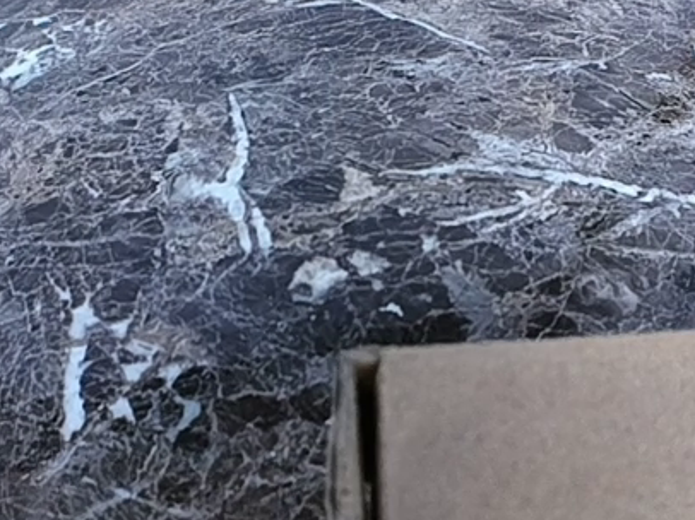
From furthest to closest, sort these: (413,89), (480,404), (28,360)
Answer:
(413,89)
(480,404)
(28,360)

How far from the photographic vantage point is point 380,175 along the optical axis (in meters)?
0.186

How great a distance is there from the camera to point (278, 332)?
0.152 metres

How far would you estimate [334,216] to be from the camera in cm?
17.5

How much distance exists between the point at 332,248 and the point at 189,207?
0.046 m

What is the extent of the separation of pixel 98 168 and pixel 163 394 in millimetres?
84

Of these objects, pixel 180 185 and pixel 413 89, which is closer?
pixel 180 185

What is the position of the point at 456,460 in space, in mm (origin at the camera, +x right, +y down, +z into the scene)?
(30, 55, 153)

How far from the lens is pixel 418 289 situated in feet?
0.534

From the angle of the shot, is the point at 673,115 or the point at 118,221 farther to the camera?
the point at 673,115

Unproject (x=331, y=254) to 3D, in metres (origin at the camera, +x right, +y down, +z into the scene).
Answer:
(-0.005, -0.002, 0.167)

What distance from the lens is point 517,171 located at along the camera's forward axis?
0.631ft

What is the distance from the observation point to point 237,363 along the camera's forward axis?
147mm

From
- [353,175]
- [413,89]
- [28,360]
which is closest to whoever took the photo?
[28,360]

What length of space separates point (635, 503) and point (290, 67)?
0.189 metres

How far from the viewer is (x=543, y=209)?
0.602 feet

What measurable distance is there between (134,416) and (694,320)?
0.546ft

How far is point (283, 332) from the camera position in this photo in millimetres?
153

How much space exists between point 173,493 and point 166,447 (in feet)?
0.039

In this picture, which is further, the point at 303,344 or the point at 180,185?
the point at 180,185

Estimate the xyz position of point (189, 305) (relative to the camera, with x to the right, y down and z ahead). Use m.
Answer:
(-0.043, 0.012, 0.155)

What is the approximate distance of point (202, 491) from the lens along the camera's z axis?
0.417 ft

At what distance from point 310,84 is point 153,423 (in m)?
0.132
